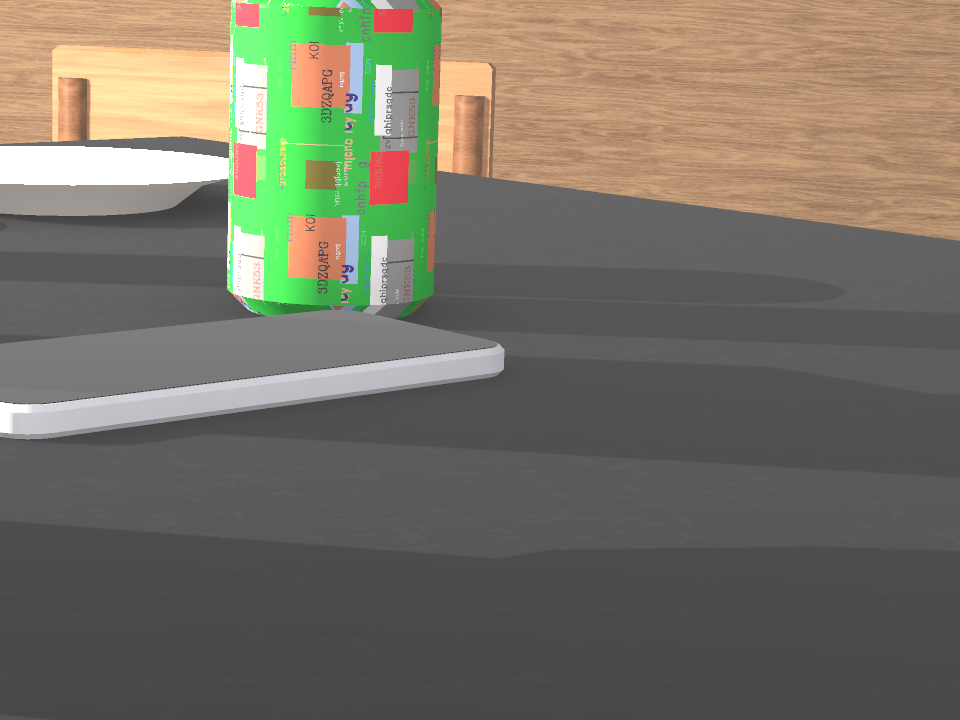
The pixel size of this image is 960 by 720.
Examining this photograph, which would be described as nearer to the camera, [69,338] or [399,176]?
[69,338]

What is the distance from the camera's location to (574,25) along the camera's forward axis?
9.738 feet

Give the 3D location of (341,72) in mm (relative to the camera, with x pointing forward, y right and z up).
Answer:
(670, -41, 86)

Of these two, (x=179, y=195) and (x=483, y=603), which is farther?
(x=179, y=195)

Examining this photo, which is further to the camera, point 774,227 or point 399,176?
point 774,227

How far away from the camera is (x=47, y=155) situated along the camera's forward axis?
3.411ft

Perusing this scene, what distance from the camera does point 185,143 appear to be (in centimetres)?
127.2

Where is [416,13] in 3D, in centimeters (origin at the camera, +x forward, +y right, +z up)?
(67.9, -1.9, 10.4)

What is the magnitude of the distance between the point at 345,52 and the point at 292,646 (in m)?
0.33

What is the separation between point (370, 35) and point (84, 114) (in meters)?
1.50

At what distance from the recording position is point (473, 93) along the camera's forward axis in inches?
81.38

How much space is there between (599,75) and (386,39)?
7.631 feet

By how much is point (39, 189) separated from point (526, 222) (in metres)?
0.20

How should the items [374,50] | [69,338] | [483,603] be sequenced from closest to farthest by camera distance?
[483,603]
[69,338]
[374,50]

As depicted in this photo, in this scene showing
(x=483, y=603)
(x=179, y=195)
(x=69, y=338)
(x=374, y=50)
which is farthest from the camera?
(x=179, y=195)

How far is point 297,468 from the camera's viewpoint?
49.6cm

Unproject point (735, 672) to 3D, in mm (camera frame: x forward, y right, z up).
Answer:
(365, 41, -51)

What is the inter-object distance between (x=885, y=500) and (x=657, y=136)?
2516 mm

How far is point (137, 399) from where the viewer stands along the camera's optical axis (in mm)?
531

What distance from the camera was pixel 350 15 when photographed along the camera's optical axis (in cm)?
66.7

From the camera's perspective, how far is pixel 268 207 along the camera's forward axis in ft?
2.24

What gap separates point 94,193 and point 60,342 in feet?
1.08

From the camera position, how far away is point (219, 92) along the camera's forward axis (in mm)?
2105
